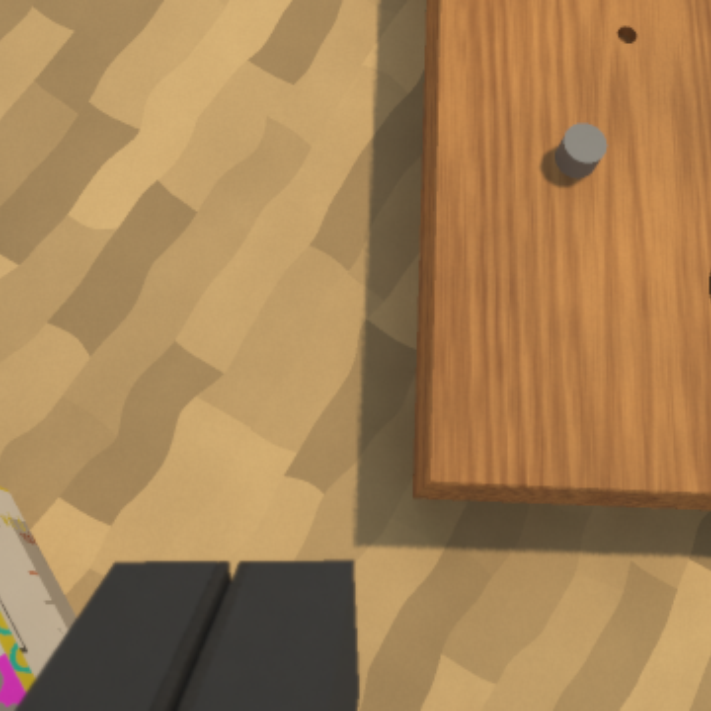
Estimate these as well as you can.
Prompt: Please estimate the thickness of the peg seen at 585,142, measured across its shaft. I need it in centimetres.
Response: 1 centimetre

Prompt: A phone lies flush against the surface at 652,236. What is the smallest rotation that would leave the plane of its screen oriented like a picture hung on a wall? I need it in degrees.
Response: 90°

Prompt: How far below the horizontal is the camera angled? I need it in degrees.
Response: 74°

